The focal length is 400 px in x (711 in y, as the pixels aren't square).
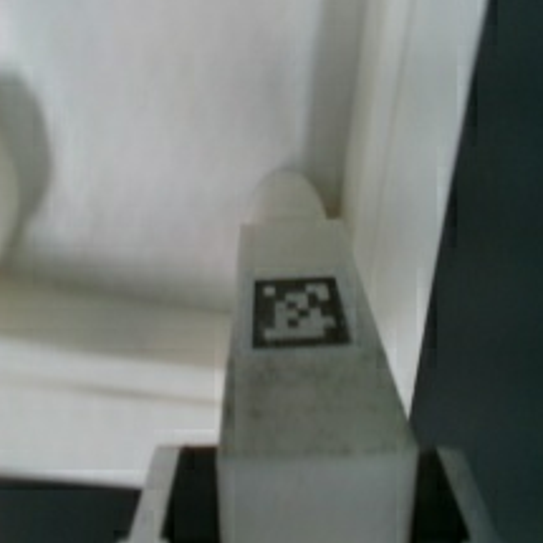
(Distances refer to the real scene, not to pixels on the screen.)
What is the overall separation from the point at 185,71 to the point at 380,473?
0.10m

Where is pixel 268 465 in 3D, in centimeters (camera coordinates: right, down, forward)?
(0.0, 1.7, 6.1)

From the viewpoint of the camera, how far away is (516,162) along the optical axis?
15.0 cm

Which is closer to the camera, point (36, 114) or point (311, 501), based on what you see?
point (311, 501)

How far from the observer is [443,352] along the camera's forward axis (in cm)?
16.7

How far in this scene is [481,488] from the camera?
18.4cm

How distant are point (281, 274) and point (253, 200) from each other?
2.21 inches

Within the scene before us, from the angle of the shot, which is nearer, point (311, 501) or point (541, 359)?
point (311, 501)

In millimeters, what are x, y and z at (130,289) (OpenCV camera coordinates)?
(-54, 4, 153)

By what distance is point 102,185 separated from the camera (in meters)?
0.14

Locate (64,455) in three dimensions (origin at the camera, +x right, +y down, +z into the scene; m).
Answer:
(-0.071, 0.036, 0.139)

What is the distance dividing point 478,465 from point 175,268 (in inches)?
5.62

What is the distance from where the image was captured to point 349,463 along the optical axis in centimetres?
6.2

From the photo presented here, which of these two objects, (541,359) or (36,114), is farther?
(541,359)

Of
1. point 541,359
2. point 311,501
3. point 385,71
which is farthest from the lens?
point 541,359

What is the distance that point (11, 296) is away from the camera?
0.14 meters

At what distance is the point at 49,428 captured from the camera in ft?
0.45

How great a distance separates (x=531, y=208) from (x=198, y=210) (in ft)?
0.42

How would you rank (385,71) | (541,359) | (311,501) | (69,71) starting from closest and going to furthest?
(311,501) < (385,71) < (69,71) < (541,359)

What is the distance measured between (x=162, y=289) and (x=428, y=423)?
0.12m

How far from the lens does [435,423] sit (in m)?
0.17

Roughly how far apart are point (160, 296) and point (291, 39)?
73mm

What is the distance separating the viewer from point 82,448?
0.14 meters
